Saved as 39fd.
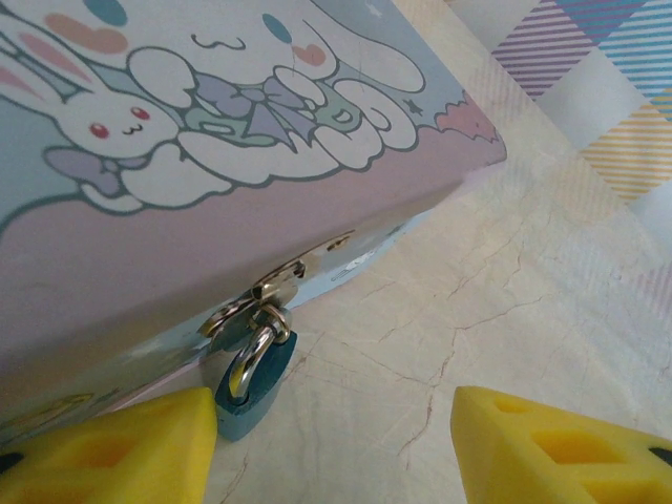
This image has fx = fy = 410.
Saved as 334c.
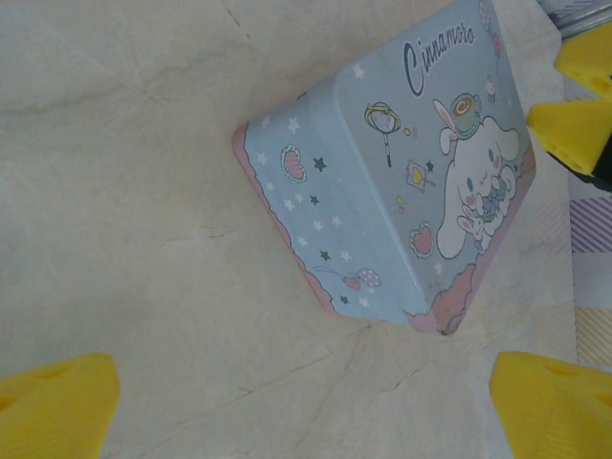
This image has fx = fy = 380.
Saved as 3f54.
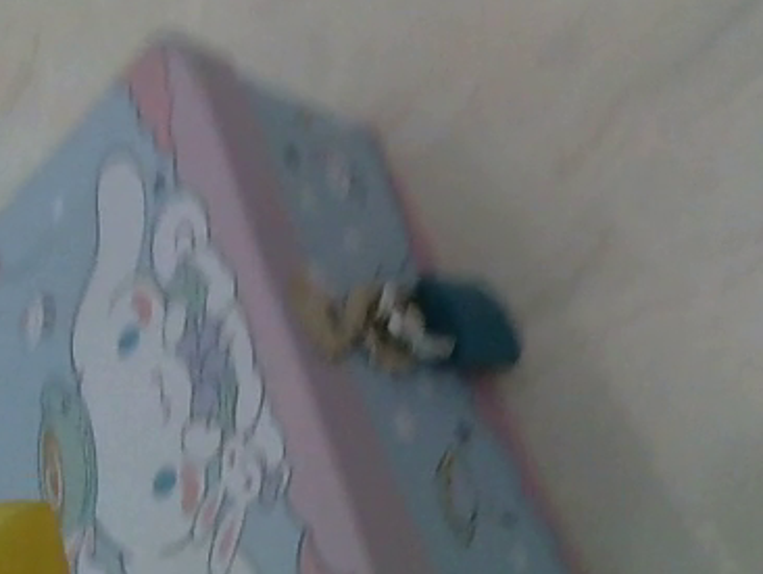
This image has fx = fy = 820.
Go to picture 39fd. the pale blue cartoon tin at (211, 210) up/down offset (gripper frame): Up: 5.5 cm.
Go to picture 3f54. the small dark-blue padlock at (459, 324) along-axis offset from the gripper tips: 10.0 cm.
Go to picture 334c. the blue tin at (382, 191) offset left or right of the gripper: Right: 3.1 cm.
